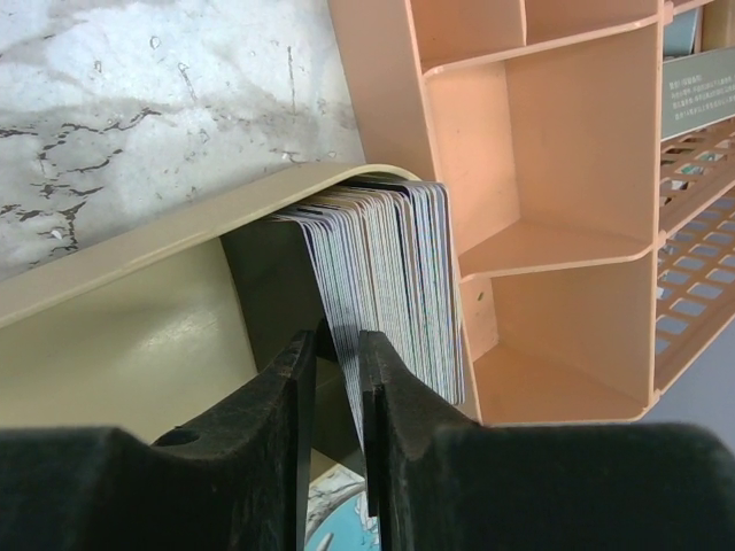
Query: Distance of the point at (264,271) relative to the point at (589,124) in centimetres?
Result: 13.3
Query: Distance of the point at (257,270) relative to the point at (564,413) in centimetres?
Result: 15.9
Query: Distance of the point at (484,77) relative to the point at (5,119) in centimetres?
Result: 16.6
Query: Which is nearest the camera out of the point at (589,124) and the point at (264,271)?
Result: point at (264,271)
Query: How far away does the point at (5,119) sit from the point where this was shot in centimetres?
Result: 13.5
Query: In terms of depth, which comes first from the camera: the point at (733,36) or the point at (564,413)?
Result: point at (564,413)
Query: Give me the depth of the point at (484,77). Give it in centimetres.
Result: 20.2
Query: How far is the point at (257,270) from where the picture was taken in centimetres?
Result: 16.2
